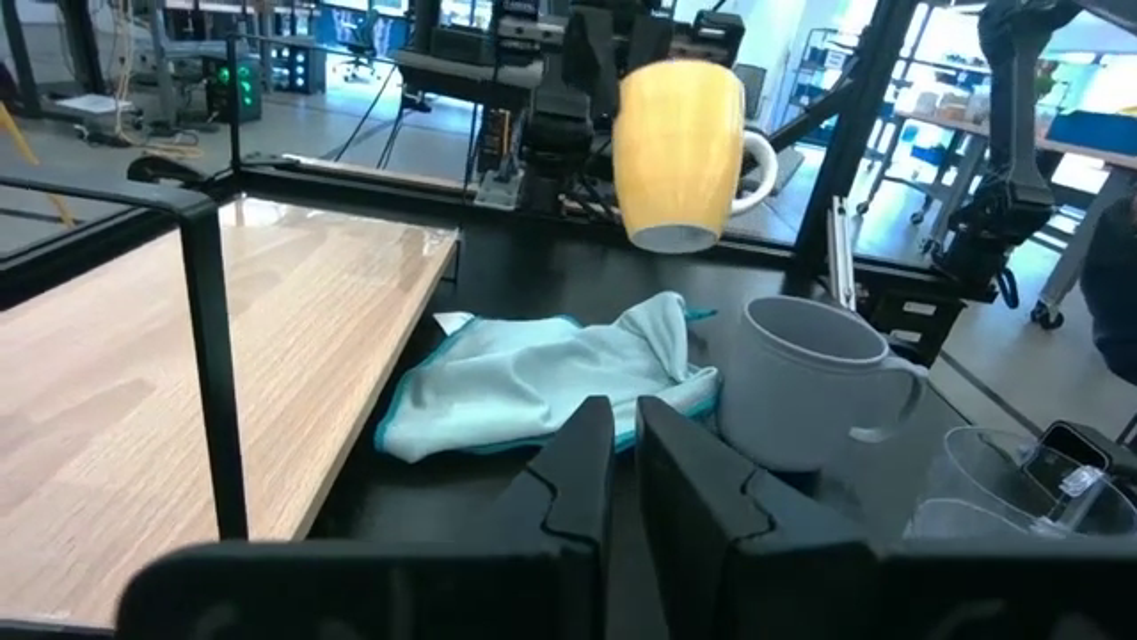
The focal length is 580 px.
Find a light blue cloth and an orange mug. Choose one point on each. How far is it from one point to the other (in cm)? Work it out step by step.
Light blue cloth: pixel (510, 374), depth ≈ 35.5 cm
Orange mug: pixel (681, 139), depth ≈ 34.5 cm
Offset in the image plane ≈ 17.5 cm
Depth offset = 35.5 - 34.5 = 1.0 cm
Distance = √(offset in the image plane² + depth offset²) = √(17.5² + 1.0²) = 17.5 cm
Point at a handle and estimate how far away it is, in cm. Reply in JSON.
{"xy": [894, 365], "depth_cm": 34.8}
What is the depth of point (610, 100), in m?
0.37
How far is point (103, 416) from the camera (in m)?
0.25
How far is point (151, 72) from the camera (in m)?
3.70
